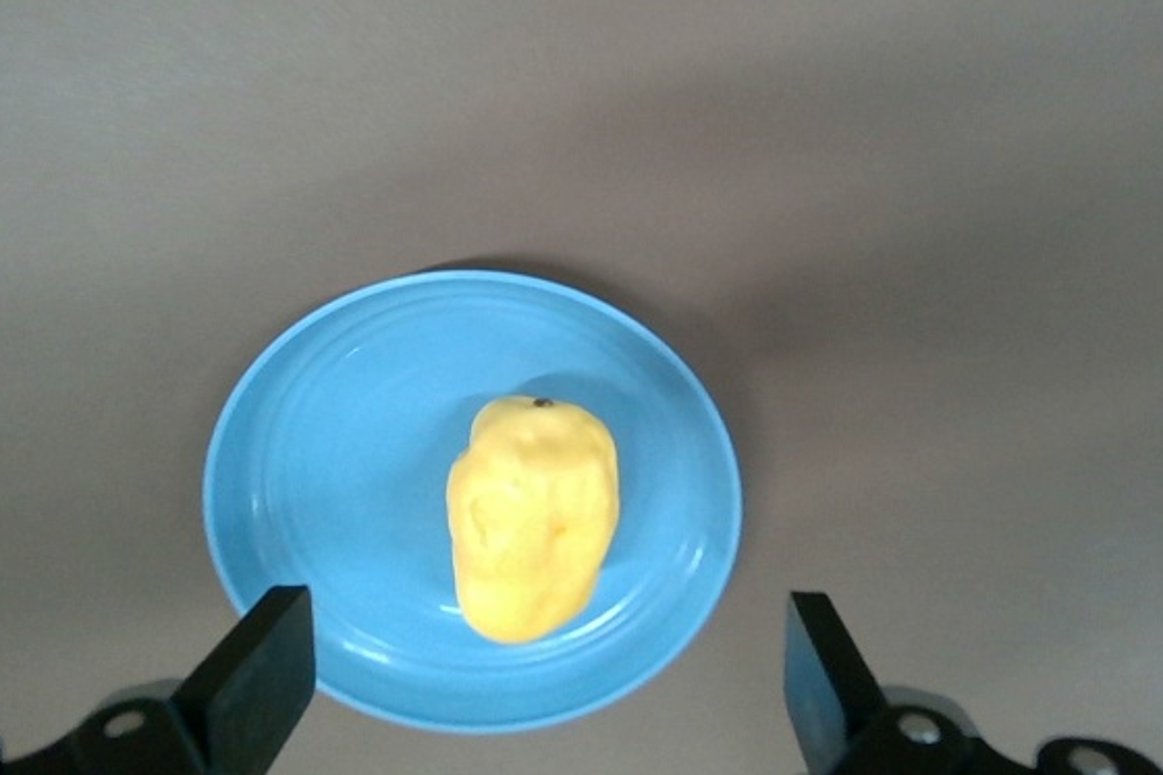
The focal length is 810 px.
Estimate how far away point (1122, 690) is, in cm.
36.8
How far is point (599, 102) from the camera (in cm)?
27.6
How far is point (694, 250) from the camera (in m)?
0.294
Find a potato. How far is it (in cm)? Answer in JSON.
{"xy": [536, 516], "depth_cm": 26.5}
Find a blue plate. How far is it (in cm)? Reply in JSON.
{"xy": [295, 437], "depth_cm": 30.1}
